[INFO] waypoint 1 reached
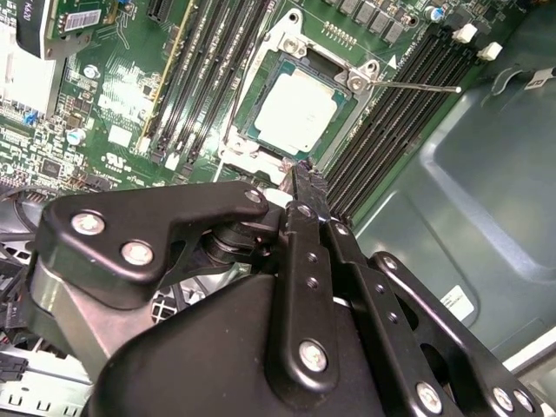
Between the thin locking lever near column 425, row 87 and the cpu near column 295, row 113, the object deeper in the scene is the cpu.
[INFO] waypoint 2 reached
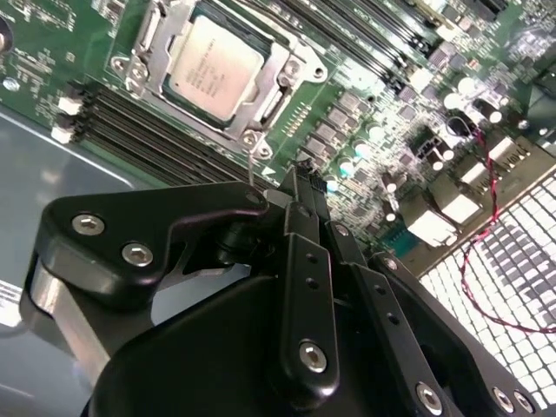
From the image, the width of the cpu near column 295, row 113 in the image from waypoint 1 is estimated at 4.3 cm.
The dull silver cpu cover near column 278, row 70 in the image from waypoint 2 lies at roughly 17.8 cm from the camera.
